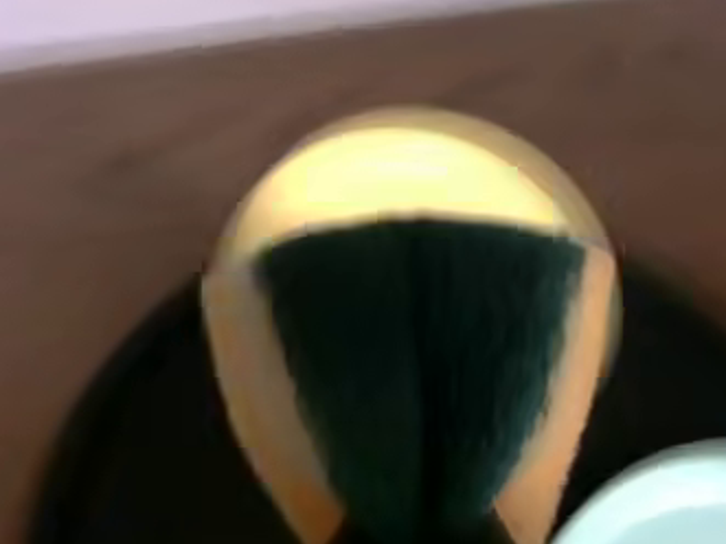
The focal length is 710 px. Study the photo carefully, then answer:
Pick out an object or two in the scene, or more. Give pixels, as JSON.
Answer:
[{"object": "yellow plate", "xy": [413, 172]}]

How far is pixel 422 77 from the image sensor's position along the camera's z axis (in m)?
0.487

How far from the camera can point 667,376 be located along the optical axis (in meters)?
0.364

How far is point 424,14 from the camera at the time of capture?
52.7 centimetres

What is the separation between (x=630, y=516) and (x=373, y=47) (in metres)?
0.348

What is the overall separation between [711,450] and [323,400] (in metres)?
0.295

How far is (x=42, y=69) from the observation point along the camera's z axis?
0.455 meters

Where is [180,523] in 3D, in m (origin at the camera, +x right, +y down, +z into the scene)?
(-0.076, 0.105, 0.303)

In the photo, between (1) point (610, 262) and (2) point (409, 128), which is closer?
(1) point (610, 262)

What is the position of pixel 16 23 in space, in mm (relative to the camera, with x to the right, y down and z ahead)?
(-201, -145, 431)

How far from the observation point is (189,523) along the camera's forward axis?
30.3 centimetres

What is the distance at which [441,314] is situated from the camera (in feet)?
0.291

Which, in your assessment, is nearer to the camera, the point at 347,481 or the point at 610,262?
the point at 347,481

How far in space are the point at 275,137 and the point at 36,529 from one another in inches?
9.84

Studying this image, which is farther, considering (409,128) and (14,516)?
(409,128)

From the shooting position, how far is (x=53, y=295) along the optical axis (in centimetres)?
36.5

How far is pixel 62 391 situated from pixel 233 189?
14.3 centimetres

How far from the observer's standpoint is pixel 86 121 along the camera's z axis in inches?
17.04
